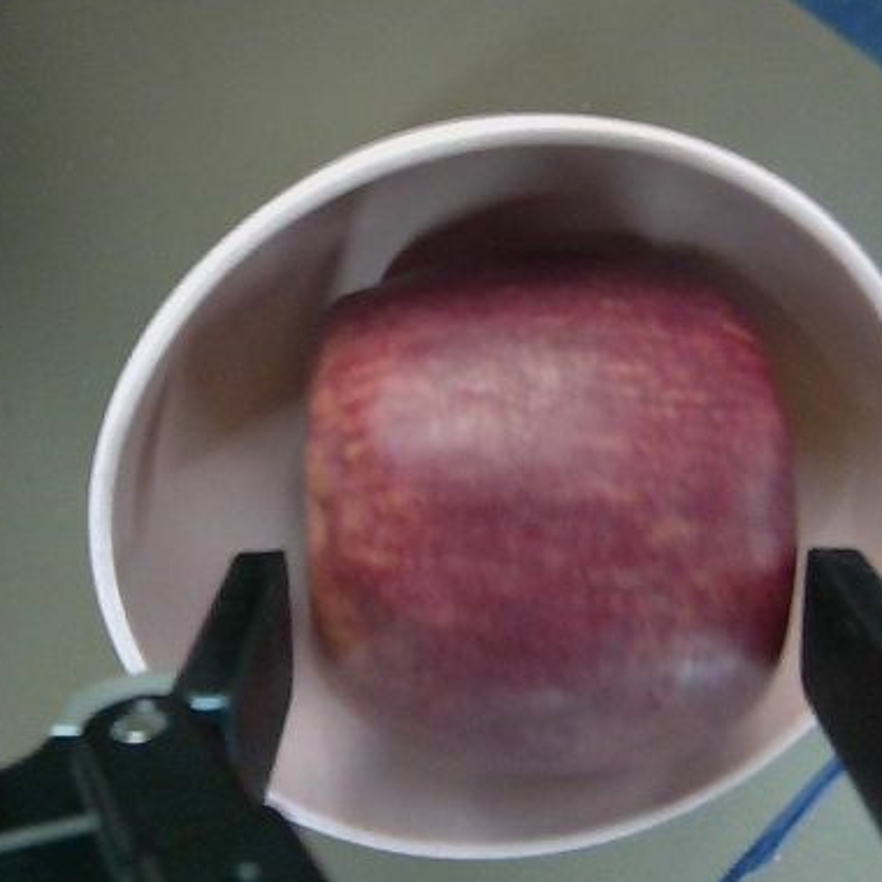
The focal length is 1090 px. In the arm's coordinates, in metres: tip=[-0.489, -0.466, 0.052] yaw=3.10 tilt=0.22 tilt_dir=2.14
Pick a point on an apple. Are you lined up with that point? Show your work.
Apple: pixel (553, 518)
Going straight down, the gripper lands at: (545, 603)
Offset right in the image ≈ -0.001 m
Offset up in the image ≈ 0.022 m
Image right, in the arm's axes = (cos(yaw), sin(yaw)) = (cos(3.10), sin(3.10)) = (-0.999, 0.042)
Image up, in the arm's axes = (-sin(yaw), cos(yaw)) = (-0.042, -0.999)
Move = offset right × image right + offset up × image up = -0.001 × (-0.999, 0.042) + 0.022 × (-0.042, -0.999) = (0.000, -0.022) m
Goal = tip + move = (-0.489, -0.466) + (0.000, -0.022) = (-0.489, -0.488) m
Length of the move = √(0.000² + (-0.022)²) = 0.022 m
Lined up (within 0.02 m)? 0.022 ≥ 0.02, so no
